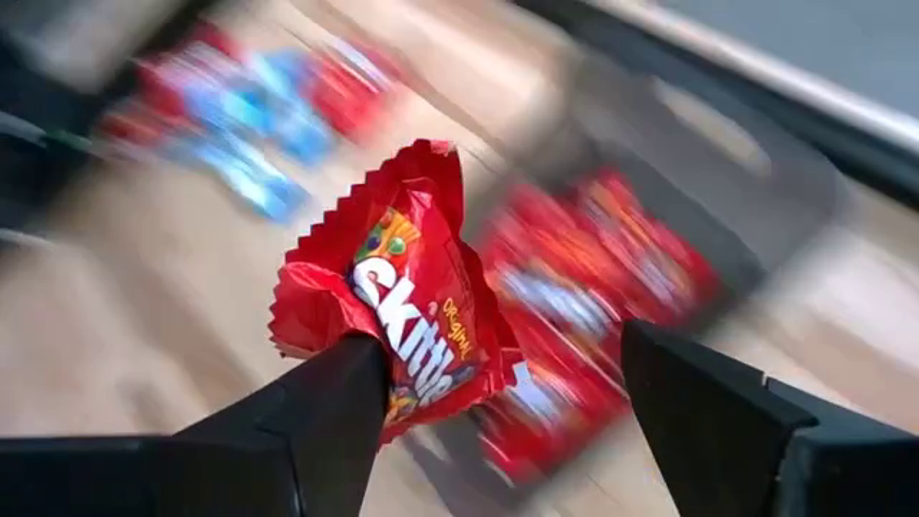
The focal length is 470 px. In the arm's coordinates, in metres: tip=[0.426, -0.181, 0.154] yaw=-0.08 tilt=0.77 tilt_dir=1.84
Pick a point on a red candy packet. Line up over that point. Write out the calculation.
Red candy packet: at (409, 310)
Spot straight below the gripper: (580, 391)
Error right in the image ≈ -0.019 m
Error up in the image ≈ 0.003 m
Image right, in the arm's axes = (cos(yaw), sin(yaw)) = (cos(-0.08), sin(-0.08)) = (0.997, -0.080)
Image up, in the arm's axes = (-sin(yaw), cos(yaw)) = (0.080, 0.997)
Move = error right · image right + error up · image up = -0.019 · (0.997, -0.080) + 0.003 · (0.080, 0.997) = (-0.019, 0.005) m
Target = tip + move = (0.426, -0.181) + (-0.019, 0.005) = (0.407, -0.176) m
Length of the move = √((-0.019)² + 0.005²) = 0.01965 m
Already lined up (within 0.02 m)? 0.01965 < 0.02, so yes
